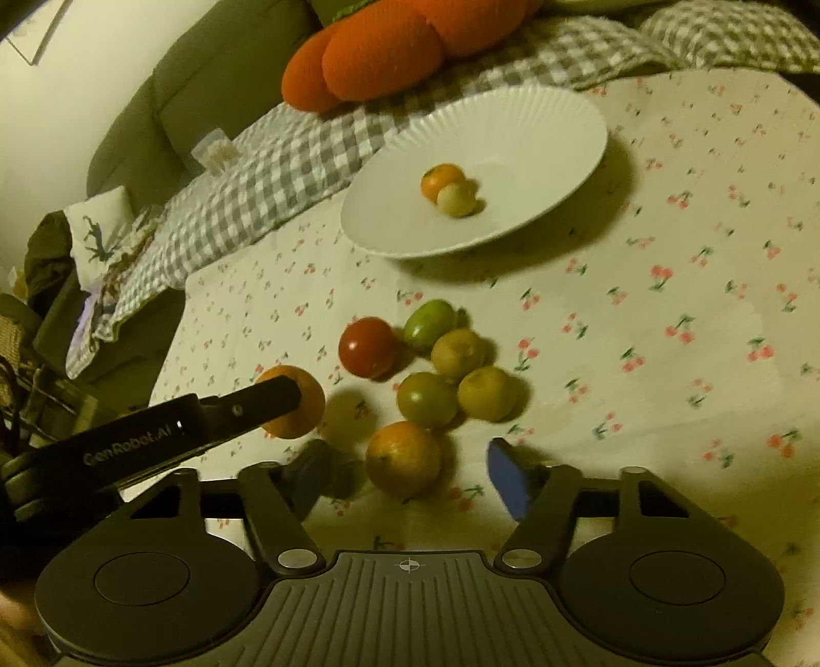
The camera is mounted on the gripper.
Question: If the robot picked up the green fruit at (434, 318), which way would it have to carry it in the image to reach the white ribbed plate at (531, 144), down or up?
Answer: Up.

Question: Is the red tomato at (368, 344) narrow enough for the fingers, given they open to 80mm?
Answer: Yep.

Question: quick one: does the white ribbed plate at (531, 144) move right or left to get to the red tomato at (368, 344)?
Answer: Left.

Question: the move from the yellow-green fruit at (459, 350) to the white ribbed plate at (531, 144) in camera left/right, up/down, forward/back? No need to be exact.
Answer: 70mm to the right, then 162mm up, then 67mm forward.

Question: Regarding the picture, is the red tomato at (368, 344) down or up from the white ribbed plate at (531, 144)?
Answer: Down.

